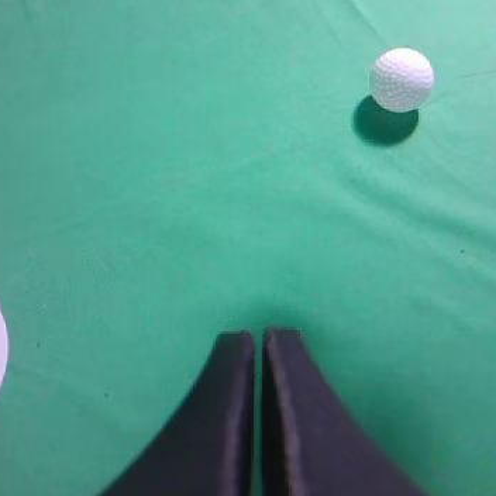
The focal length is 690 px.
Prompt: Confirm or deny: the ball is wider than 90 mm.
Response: no

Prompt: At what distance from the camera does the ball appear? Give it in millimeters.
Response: That's 426 mm.

